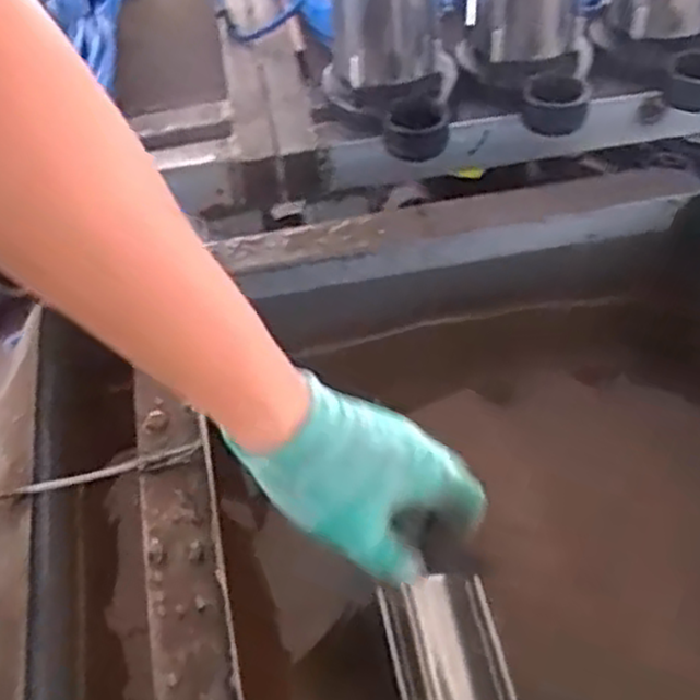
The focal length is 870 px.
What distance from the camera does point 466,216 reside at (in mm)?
697

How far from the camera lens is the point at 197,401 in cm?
43.2

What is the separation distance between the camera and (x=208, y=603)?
1.642ft

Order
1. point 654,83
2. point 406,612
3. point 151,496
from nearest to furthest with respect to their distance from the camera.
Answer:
1. point 151,496
2. point 406,612
3. point 654,83

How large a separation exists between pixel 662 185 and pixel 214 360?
46.0 cm

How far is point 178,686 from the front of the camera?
473mm

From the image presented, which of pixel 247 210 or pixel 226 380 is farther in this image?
pixel 247 210

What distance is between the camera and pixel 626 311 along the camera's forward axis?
835 millimetres

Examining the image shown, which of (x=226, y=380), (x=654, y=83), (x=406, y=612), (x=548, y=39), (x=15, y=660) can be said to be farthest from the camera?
(x=548, y=39)

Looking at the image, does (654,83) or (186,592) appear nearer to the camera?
(186,592)

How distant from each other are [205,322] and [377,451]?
0.112 m

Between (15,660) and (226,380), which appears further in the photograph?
(15,660)

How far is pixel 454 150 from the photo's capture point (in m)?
0.793

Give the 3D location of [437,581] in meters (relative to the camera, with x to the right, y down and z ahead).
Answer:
(0.062, 0.168, 0.642)

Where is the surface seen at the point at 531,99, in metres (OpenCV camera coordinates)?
(0.149, -0.208, 0.721)

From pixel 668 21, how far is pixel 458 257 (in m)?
0.317

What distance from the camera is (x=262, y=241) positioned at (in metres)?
0.692

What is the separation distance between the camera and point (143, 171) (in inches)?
15.05

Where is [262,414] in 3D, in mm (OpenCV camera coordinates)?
(-43, 31, 424)

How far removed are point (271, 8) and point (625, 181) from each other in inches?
18.78

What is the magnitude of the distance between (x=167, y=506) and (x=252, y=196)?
1.090ft

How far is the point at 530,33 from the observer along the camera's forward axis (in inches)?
35.81

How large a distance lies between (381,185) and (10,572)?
455 mm
